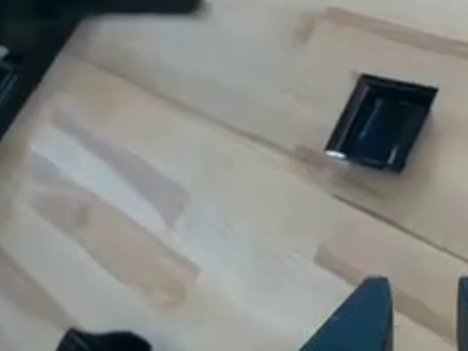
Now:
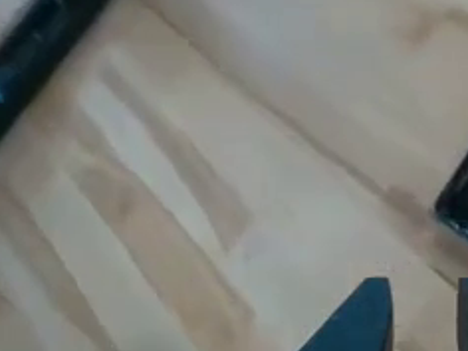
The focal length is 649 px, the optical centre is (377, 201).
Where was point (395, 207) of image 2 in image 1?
[300, 159]
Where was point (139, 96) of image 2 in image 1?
[84, 129]
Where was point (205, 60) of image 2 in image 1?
[137, 89]
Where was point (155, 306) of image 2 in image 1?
[114, 286]
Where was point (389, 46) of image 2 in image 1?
[283, 47]
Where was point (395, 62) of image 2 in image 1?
[289, 57]
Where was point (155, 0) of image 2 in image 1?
[90, 55]
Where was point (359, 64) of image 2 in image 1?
[262, 64]
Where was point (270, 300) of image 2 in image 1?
[210, 254]
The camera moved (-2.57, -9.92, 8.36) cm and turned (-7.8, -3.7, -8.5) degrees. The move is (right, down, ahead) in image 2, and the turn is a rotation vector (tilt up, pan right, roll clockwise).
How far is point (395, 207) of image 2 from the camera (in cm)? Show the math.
Same point in image 1: (300, 159)
Lens distortion: small
Without the rotation = (300, 159) rotated by (7.8, 3.7, 8.5) degrees = (355, 62)
Disparity in y = 62 - 207 = -145 px
Pixels from centre = 62 - 201 = -139 px
Depth = (focal length * move down - pixels from centre * move ahead) / disparity = (649 * (-9.92) - (-139) * 8.36) / (-145) = (-6438.08 - (-1162.04)) / (-145) = -5276.04 / (-145) = 36.4 cm
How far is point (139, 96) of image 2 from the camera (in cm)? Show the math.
Same point in image 1: (84, 129)
Lens distortion: small
Without the rotation = (84, 129) rotated by (7.8, 3.7, 8.5) degrees = (146, 1)
Disparity in y = 1 - 96 = -95 px
Pixels from centre = 1 - 201 = -200 px
Depth = (focal length * move down - pixels from centre * move ahead) / disparity = (649 * (-9.92) - (-200) * 8.36) / (-95) = (-6438.08 - (-1672)) / (-95) = -4766.08 / (-95) = 50.2 cm
